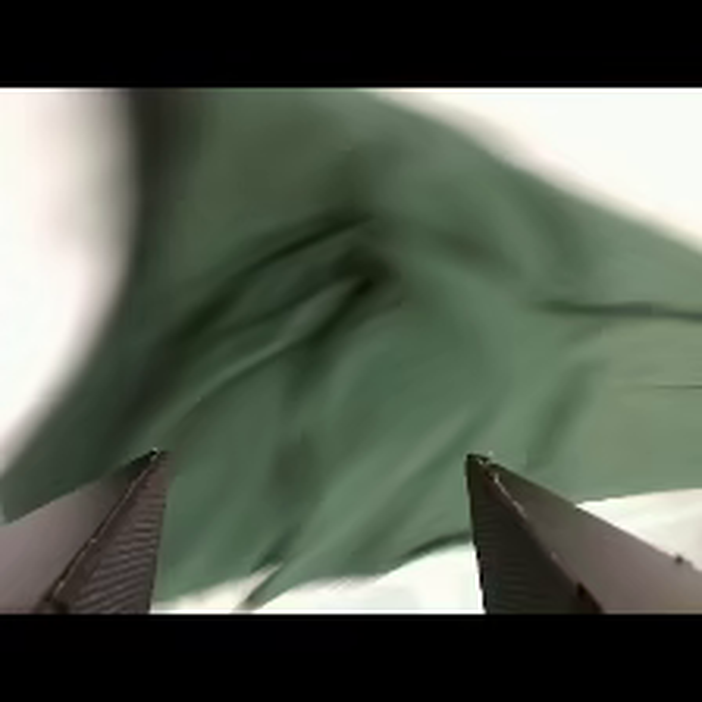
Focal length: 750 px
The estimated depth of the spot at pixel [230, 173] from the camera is 21.7 centimeters.
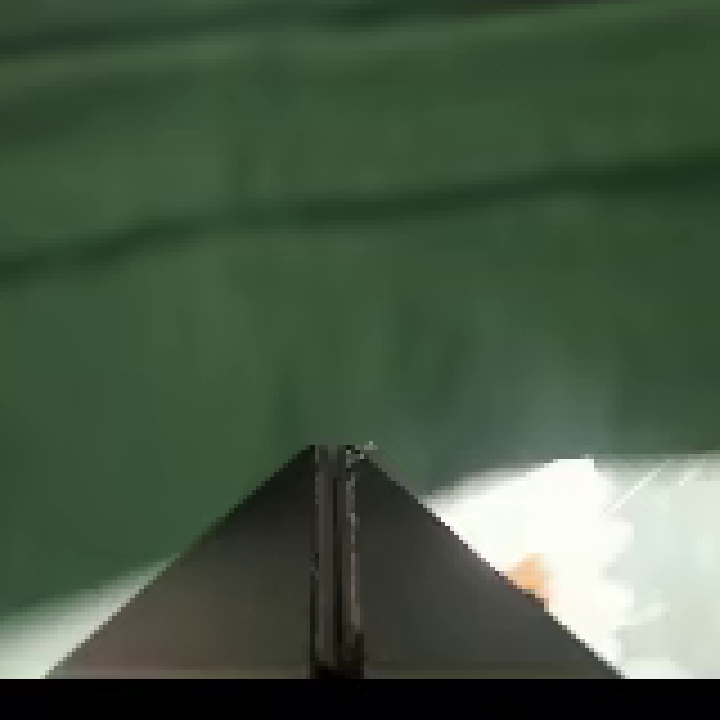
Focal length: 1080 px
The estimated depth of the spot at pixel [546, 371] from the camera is 35.3 centimeters.
